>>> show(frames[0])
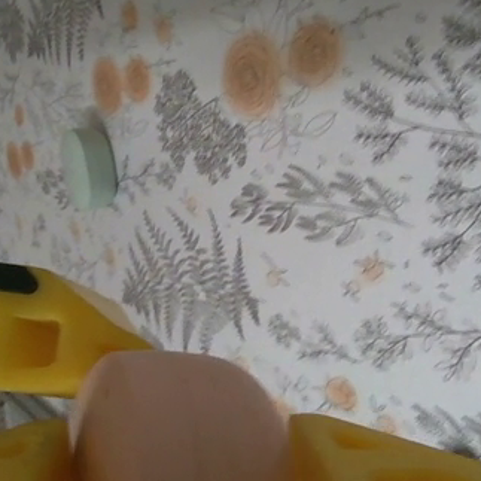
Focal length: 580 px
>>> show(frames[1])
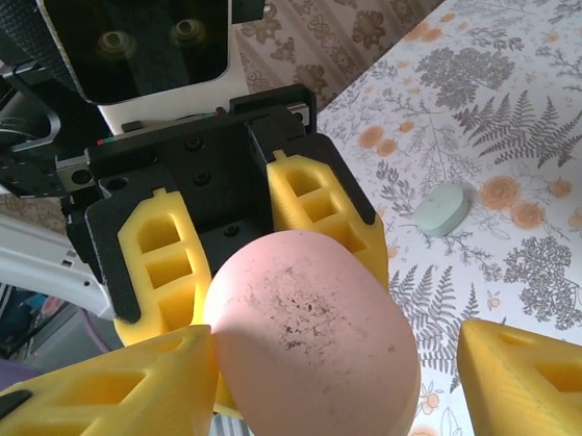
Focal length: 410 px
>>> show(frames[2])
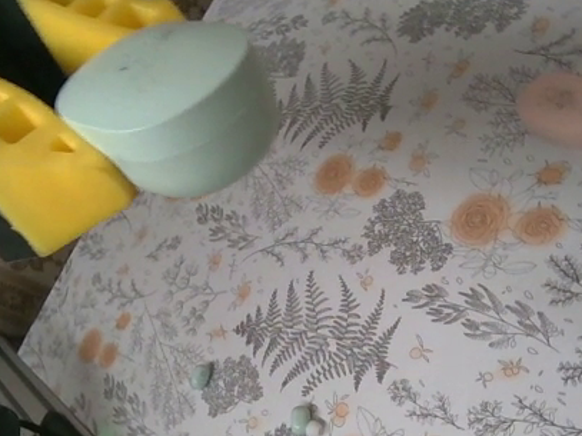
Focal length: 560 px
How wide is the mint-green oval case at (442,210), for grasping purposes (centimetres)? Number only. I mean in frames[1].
4.3

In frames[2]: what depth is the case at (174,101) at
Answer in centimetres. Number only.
11.4

